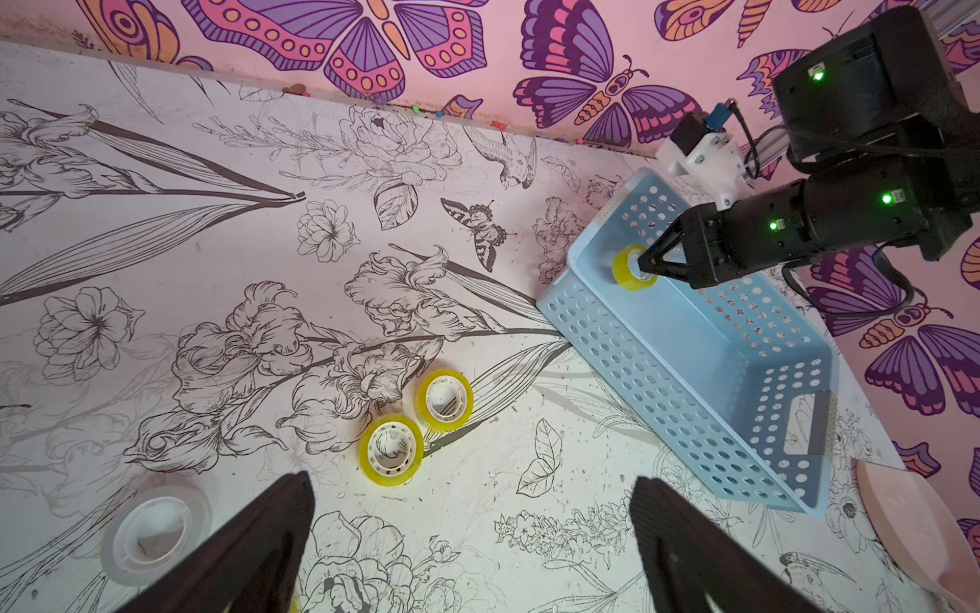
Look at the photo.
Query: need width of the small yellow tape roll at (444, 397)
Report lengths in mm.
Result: approximately 47 millimetres
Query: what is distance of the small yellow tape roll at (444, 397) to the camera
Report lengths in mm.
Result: approximately 301 millimetres
